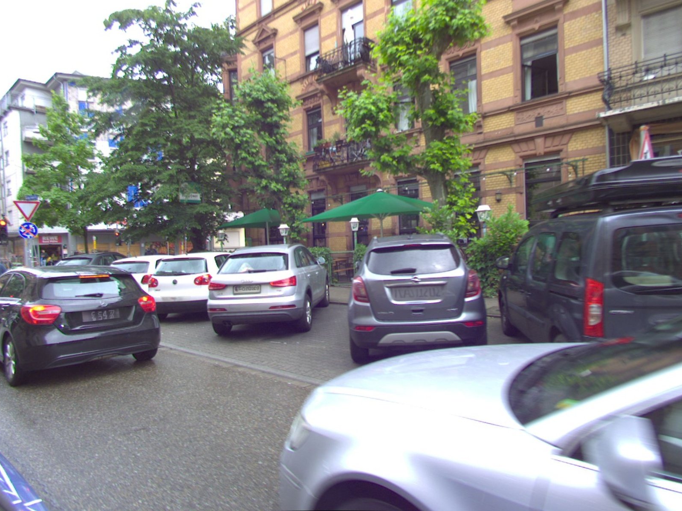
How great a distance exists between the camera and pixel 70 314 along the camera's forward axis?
16.7 feet

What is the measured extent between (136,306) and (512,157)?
11.9 m

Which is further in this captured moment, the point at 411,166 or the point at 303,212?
the point at 303,212

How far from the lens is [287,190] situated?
1610 cm

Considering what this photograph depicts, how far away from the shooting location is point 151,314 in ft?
19.3

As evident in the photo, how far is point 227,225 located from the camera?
19281mm

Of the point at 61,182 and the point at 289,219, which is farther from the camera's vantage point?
the point at 61,182

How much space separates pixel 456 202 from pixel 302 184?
6.46 meters

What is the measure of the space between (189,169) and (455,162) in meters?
12.6

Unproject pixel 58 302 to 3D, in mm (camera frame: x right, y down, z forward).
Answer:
(-3361, 550, 5017)

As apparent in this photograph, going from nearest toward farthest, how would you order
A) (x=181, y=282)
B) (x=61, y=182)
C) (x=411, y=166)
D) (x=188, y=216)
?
(x=181, y=282), (x=411, y=166), (x=188, y=216), (x=61, y=182)

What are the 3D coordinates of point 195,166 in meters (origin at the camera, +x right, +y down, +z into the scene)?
(-6.58, -3.91, 19.14)

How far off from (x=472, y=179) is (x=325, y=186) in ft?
22.2

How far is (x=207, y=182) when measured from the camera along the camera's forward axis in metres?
19.8

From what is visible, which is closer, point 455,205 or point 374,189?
point 455,205

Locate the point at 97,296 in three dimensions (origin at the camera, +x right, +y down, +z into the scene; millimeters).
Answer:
(-3087, 507, 5367)

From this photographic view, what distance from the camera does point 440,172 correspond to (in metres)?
11.6

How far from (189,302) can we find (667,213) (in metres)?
8.20

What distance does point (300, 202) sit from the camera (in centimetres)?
1603

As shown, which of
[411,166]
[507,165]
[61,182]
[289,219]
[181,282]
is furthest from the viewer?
[61,182]

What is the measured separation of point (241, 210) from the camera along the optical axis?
76.1 ft

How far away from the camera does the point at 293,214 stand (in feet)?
51.3

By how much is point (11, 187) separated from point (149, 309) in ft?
145
